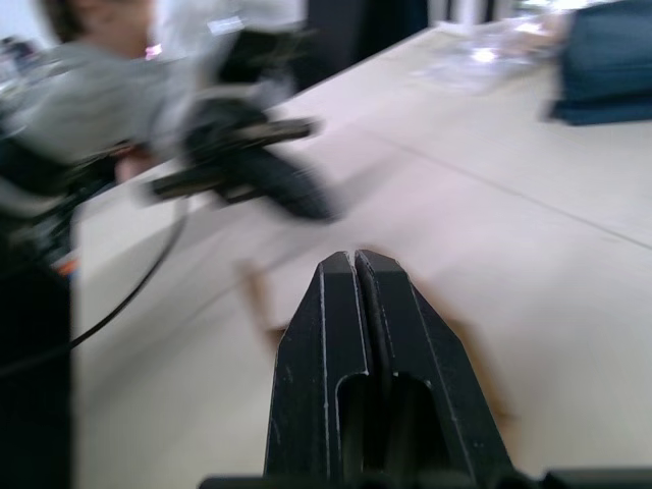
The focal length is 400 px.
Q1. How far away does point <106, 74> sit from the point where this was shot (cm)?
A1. around 28 cm

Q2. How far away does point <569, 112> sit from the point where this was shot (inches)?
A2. around 16 in

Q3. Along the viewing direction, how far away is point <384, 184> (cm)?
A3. around 38 cm

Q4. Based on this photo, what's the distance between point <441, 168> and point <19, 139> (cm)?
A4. around 34 cm

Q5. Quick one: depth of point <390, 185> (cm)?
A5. around 38 cm

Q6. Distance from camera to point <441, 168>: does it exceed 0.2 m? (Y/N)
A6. Y

